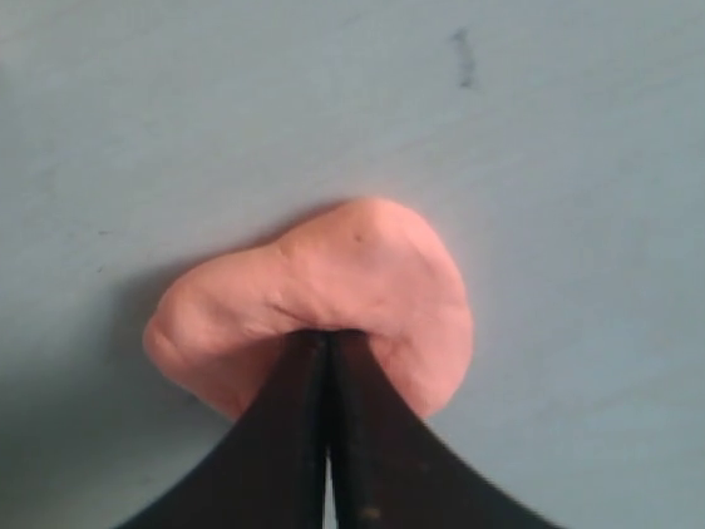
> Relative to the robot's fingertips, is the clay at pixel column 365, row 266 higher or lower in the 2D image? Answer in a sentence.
The clay at pixel column 365, row 266 is higher in the 2D image.
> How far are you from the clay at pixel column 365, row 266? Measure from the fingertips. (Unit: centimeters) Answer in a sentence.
The separation between the fingertips and the clay at pixel column 365, row 266 measures 2.4 centimeters.
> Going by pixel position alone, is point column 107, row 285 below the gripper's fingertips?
No.
